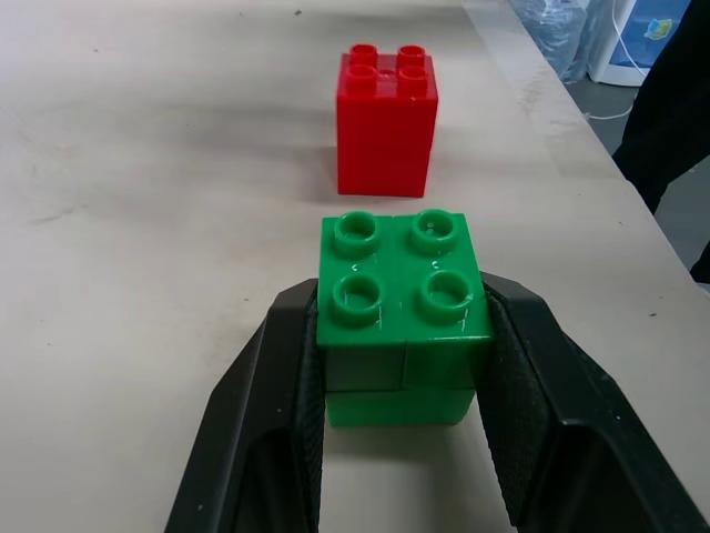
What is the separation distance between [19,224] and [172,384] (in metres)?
0.092

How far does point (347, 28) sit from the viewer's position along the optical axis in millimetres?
261

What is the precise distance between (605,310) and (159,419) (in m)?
0.120

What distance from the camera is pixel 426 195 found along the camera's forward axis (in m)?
0.157

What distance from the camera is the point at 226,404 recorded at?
65 millimetres

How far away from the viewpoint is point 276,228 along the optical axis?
0.479 feet

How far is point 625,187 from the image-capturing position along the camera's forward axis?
0.159 m

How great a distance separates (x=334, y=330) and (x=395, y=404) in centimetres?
2.7

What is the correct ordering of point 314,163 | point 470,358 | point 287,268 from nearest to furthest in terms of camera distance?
point 470,358
point 287,268
point 314,163

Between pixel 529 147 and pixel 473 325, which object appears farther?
pixel 529 147

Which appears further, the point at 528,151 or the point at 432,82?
the point at 528,151

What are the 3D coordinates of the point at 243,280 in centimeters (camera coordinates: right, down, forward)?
(-3.3, 0.4, 13.0)

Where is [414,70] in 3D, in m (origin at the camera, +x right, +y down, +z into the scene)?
(0.019, -0.061, 0.135)

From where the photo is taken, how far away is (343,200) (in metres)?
0.155

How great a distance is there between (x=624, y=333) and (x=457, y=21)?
22.8 cm

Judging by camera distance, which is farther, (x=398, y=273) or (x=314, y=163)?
(x=314, y=163)

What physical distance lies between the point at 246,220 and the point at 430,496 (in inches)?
3.99

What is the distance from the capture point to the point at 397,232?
0.095 metres

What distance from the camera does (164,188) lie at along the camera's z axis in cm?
16.0

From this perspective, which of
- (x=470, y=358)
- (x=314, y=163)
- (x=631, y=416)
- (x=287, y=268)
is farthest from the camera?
(x=314, y=163)

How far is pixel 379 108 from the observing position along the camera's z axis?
13.1cm

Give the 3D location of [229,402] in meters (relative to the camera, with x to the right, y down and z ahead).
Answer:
(-0.019, 0.020, 0.066)
